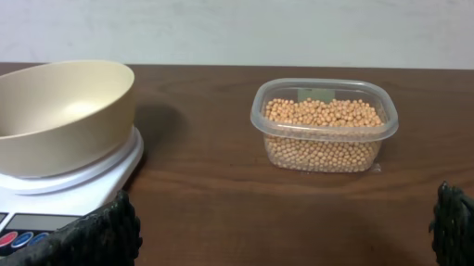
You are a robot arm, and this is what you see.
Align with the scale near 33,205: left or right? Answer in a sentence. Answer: From the hand's current position, the scale near 33,205 is to the left.
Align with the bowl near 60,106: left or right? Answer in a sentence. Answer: From the hand's current position, the bowl near 60,106 is to the left.
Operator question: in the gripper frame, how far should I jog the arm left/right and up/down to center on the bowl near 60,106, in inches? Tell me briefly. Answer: Move 10.8 in to the left and 2.9 in down.
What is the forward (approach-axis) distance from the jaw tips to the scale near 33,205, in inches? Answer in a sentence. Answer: The gripper's remaining advance to be level with the scale near 33,205 is 5.8 in.
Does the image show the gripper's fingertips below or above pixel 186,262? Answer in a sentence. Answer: In the image, the gripper's fingertips are above pixel 186,262.
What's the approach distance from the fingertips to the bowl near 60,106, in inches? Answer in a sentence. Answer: Projected onto the approach axis, the distance from the fingertips to the bowl near 60,106 comes to 10.6 in.
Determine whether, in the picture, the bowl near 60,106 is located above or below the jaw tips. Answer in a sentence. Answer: The bowl near 60,106 appears above the jaw tips in the picture.
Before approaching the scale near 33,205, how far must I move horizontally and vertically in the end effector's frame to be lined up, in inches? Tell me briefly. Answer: Shift 9.2 in to the left and 4.9 in down.
